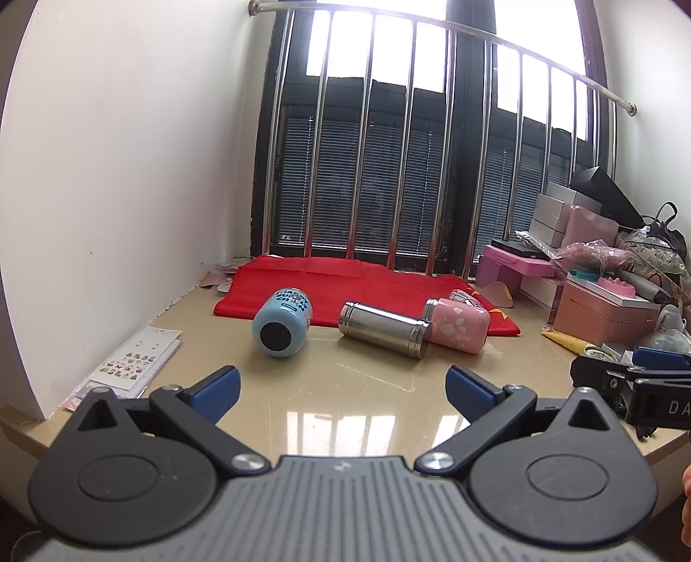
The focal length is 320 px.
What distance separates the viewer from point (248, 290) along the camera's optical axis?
2.319 ft

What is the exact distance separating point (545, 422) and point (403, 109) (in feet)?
3.503

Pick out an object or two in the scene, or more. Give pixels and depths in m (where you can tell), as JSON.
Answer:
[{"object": "barred window", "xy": [389, 173]}, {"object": "worktop", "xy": [354, 402], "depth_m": 0.398}]

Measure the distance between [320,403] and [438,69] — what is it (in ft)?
3.596

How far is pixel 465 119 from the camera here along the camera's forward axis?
0.955m

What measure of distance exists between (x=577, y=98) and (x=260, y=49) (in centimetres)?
118.6

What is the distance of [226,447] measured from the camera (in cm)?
6.4

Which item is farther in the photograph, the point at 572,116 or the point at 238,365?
the point at 572,116

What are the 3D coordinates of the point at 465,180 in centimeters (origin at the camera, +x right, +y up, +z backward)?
(41.3, 37.2, -101.3)

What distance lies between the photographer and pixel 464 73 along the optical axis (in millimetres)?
885

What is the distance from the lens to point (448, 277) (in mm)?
1003

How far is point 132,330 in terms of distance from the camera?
1.560 ft

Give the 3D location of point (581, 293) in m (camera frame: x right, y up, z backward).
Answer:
(0.535, -0.010, -0.588)

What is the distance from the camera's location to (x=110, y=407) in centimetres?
7.0

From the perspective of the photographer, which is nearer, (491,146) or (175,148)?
(175,148)

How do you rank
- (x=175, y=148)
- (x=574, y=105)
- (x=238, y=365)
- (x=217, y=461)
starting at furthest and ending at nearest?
1. (x=574, y=105)
2. (x=175, y=148)
3. (x=238, y=365)
4. (x=217, y=461)

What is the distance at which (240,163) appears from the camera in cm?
99.1

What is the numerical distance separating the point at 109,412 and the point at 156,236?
570 millimetres
